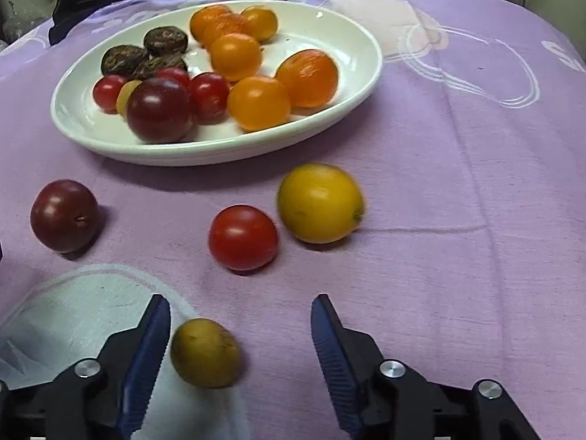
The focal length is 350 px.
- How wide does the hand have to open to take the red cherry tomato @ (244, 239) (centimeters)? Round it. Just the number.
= 3
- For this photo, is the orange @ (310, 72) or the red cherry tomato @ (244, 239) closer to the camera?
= red cherry tomato
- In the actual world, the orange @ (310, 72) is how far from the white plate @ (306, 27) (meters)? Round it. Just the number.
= 0.14
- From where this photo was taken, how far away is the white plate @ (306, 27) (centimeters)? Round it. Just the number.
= 29
